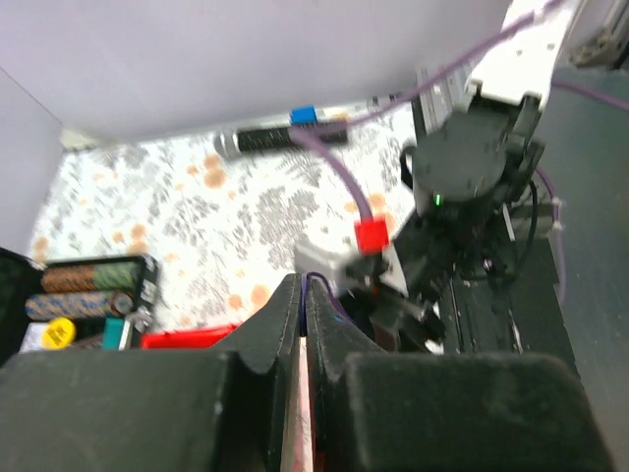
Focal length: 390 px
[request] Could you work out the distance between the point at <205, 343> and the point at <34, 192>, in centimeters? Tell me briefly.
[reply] About 53 centimeters apart.
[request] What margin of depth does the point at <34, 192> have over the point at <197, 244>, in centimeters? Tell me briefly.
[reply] Just about 12 centimeters.
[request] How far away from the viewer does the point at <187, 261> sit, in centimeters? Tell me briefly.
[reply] I'd estimate 61 centimeters.
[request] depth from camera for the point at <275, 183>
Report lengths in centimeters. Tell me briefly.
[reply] I'd say 64 centimeters.
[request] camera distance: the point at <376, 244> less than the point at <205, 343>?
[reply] Yes
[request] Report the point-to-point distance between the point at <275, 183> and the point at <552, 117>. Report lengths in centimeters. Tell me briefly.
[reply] Just about 44 centimeters.
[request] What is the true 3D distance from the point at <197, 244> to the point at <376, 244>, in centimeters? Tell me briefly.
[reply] About 45 centimeters apart.
